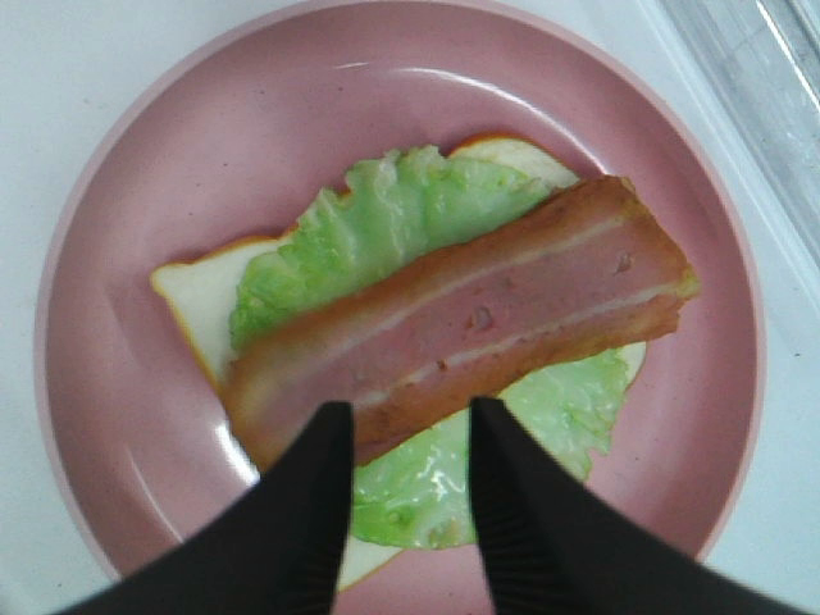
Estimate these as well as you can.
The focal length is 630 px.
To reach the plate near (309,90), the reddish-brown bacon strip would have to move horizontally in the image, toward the left.
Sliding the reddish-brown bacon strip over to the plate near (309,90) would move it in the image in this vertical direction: up.
